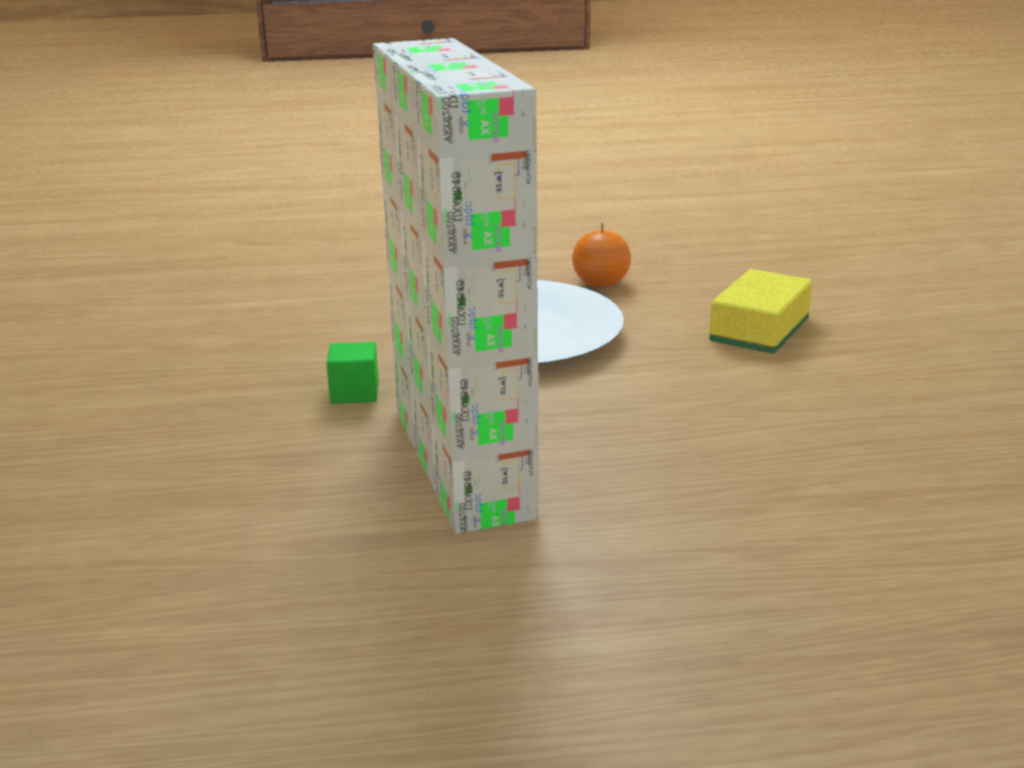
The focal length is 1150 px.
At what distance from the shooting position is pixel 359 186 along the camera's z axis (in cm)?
155.7

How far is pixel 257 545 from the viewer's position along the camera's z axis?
2.556 feet

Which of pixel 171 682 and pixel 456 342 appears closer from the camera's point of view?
pixel 171 682

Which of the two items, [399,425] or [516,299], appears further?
[399,425]

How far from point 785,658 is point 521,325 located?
25.7cm

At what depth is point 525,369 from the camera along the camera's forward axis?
750 millimetres

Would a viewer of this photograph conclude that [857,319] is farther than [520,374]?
Yes

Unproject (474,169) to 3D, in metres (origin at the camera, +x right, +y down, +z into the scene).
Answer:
(-0.022, -0.127, 0.683)

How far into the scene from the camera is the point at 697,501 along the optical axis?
821mm

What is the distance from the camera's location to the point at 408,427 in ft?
2.982

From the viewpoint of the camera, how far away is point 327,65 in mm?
2357

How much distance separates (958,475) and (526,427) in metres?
0.330

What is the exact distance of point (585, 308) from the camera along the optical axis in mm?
1122

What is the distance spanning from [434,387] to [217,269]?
571 millimetres

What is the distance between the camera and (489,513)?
2.585 ft

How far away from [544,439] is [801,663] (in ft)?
1.005

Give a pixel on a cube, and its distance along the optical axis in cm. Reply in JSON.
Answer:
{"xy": [352, 372], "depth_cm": 95.6}

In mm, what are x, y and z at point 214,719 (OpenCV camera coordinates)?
(-162, 182, 627)
